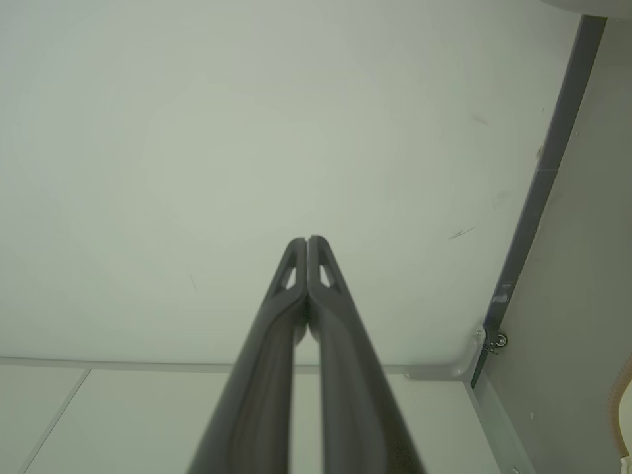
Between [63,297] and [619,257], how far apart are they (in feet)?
4.407

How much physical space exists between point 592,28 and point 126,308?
4.169 feet

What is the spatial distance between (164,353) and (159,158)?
0.655 metres

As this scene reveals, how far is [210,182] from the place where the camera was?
2.480ft

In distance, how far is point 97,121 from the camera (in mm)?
670

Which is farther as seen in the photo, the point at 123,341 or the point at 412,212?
the point at 123,341

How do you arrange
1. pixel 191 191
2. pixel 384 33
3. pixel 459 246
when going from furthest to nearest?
pixel 459 246 → pixel 191 191 → pixel 384 33

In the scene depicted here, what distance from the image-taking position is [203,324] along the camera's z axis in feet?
3.167

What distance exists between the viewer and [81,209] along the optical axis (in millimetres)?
762

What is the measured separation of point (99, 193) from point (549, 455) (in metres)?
1.255

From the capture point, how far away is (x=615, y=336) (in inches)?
24.54

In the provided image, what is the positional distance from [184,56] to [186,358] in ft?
2.867

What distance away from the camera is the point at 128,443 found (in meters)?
0.796

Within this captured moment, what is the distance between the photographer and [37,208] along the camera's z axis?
750mm

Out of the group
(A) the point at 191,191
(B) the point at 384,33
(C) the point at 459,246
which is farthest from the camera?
(C) the point at 459,246

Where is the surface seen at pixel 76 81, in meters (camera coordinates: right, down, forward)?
(-0.478, -0.312, 0.630)

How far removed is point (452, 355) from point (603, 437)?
1.545ft

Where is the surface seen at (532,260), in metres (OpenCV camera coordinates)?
(0.552, 0.061, 0.864)

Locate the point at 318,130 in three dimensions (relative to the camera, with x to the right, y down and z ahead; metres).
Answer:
(0.004, -0.227, 0.718)

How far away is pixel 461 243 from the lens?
2.858 ft

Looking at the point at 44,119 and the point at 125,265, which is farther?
the point at 125,265

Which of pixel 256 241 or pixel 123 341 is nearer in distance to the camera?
pixel 256 241

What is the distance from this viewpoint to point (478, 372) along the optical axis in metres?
1.066
